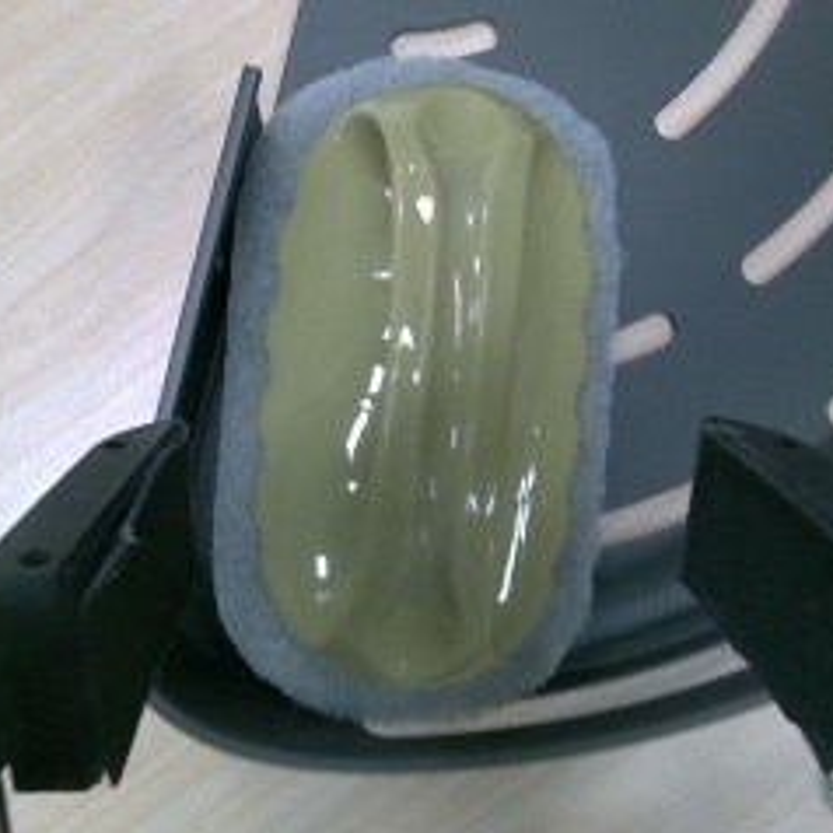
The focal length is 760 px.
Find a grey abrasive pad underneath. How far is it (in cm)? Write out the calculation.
Pixel: (344, 694)
Edges: (391, 719), (442, 59)
Span in the image = √((442 − 391)² + (719 − 59)²) = 662 px
True span ≈ 13.2 cm
Depth = focal length × true span / span in the image = 760 × 13.2 / 662 = 15.2 cm
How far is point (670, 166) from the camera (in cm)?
18.0
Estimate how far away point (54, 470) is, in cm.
17.5
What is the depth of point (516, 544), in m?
0.143
